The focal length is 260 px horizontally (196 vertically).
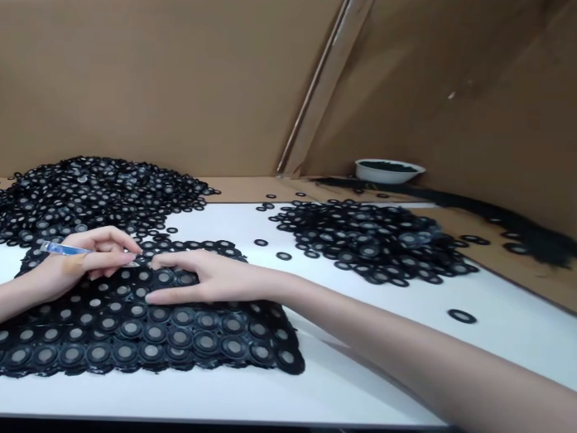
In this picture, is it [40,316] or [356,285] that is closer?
[40,316]

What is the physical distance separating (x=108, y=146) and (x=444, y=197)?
702mm

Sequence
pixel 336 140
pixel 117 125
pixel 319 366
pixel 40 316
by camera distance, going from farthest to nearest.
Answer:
pixel 336 140 > pixel 117 125 > pixel 319 366 > pixel 40 316

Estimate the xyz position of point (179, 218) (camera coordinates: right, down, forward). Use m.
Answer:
(-0.166, 0.005, 0.438)

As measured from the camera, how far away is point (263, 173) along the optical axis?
2.339 feet

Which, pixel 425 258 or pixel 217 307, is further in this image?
pixel 425 258

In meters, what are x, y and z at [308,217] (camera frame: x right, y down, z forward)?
(0.028, 0.003, 0.507)

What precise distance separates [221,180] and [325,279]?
37.2 centimetres

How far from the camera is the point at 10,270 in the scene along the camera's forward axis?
0.689 feet

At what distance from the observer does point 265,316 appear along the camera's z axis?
27.4 centimetres

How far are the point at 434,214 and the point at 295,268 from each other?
34.1 cm

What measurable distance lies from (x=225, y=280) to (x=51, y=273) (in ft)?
0.51

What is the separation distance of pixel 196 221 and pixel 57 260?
0.28m

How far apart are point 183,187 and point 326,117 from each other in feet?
1.18

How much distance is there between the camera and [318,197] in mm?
644

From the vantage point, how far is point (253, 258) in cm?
38.9

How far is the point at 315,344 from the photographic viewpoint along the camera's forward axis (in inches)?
11.21

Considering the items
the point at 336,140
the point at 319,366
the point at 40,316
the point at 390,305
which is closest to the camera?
the point at 40,316

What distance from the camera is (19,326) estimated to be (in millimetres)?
157

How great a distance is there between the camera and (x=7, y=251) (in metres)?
0.23

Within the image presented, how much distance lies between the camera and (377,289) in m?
0.40

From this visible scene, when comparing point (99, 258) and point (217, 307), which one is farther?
point (217, 307)

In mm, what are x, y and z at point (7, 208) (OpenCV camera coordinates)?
(-444, -20, 291)
